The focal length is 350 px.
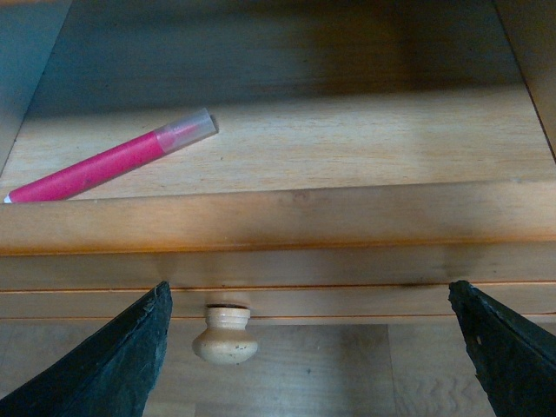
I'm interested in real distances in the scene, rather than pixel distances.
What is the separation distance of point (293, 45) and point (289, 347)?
1.155 feet

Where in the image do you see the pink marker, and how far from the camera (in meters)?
(114, 167), 0.191 meters

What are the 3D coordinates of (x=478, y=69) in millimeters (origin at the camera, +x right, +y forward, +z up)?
(123, 211, 88)

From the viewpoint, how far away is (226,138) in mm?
203

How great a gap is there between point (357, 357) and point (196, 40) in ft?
1.252

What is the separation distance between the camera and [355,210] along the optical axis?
2.82 inches

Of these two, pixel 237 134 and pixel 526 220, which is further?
pixel 237 134

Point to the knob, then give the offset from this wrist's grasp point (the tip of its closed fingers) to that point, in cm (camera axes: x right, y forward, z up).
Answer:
[225,334], offset (-2.5, 1.5, -1.8)

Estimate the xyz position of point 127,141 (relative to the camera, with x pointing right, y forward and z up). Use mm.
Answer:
(-86, 195, 41)

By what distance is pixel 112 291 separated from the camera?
10.8 centimetres

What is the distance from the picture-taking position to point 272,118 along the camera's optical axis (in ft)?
0.678

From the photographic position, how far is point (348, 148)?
0.193 meters

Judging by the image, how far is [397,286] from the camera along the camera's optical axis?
101mm

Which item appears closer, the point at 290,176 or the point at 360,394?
the point at 290,176

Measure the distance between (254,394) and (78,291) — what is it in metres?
0.369

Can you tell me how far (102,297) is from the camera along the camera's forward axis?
115 millimetres

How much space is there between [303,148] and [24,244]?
143 mm

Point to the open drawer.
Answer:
(278, 221)

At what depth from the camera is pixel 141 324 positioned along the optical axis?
3.18 inches
